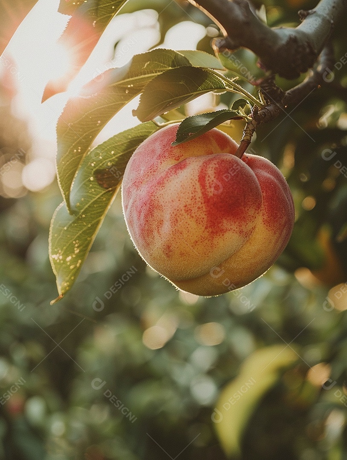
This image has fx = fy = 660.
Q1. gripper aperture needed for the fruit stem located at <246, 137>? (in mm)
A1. roughly 4 mm

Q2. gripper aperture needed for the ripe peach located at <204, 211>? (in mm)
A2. roughly 74 mm

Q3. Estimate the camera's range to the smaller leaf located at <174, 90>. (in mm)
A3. roughly 283 mm

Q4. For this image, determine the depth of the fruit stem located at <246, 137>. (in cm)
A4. roughly 28.0 cm

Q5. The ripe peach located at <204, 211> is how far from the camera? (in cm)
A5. roughly 27.0 cm

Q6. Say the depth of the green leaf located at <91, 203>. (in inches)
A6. roughly 12.8 in

